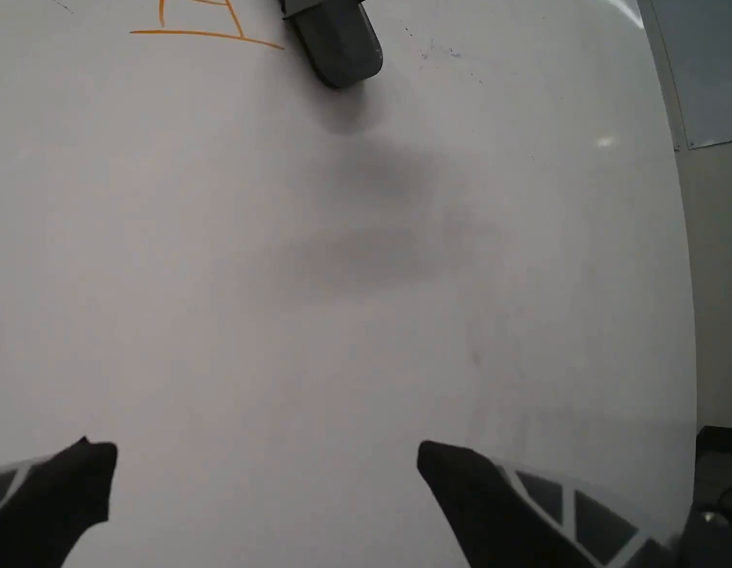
[INFO] depth reading for point (3,171): 0.201m
[INFO] point (661,500) depth from viewpoint: 0.739m
[INFO] camera-to-point (219,172) distance: 0.283m
[INFO] point (547,529) camera distance: 0.076m
[INFO] depth at point (9,219): 0.202m
[INFO] estimated depth of point (494,176): 0.476m
